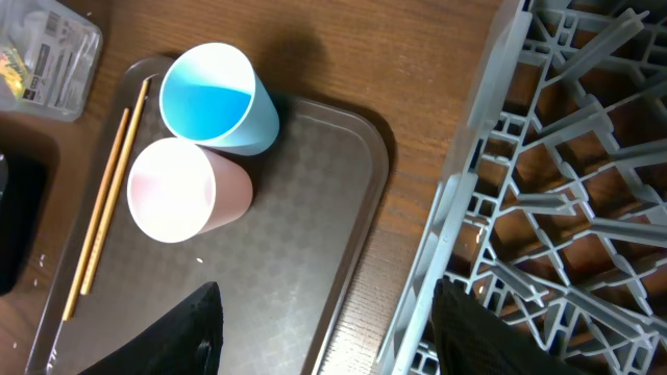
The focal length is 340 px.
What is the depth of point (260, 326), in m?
0.317
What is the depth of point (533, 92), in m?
0.269
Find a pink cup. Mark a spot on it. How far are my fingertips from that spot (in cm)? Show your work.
Where the fingertips would meet: pixel (329, 310), depth ≈ 9.5 cm
Pink cup: pixel (189, 186), depth ≈ 25.5 cm
Ahead = object depth − fingertip depth = 25.5 − 9.5 = 16.0 cm
Right of the fingertips ≈ -10.6 cm
Down from the fingertips ≈ -3.4 cm
Total distance = √(ahead² + right² + down²) = √(16.0² + (-10.6)² + (-3.4)²) = 19.5 cm
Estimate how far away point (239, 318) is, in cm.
32.2
